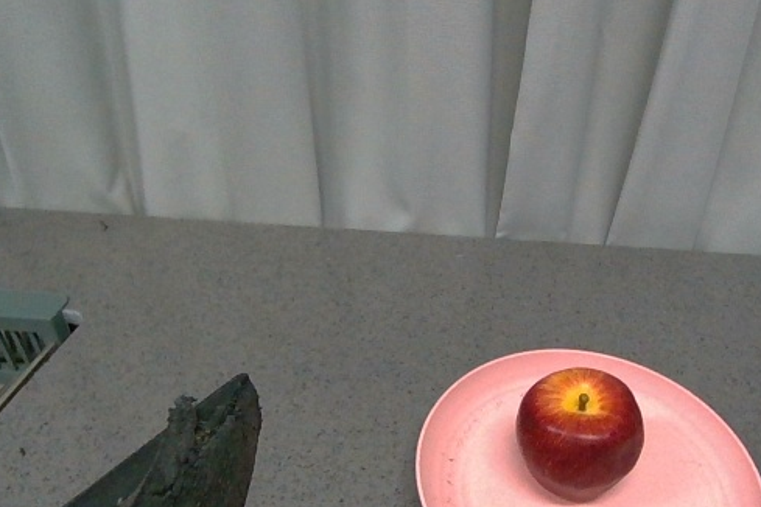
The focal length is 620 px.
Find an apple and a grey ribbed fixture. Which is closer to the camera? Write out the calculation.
Apple: at (579, 434), depth ≈ 37.0 cm
Grey ribbed fixture: at (3, 335), depth ≈ 55.6 cm
Depths: 37.0 < 55.6
Closer: apple
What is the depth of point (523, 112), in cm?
62.2
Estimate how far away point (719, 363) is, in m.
0.546
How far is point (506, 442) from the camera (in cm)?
44.2
